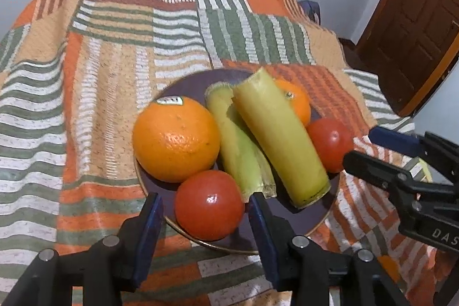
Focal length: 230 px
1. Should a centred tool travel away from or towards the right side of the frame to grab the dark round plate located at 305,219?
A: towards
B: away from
A: towards
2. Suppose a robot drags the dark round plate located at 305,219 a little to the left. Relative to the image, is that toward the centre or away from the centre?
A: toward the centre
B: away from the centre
A: toward the centre
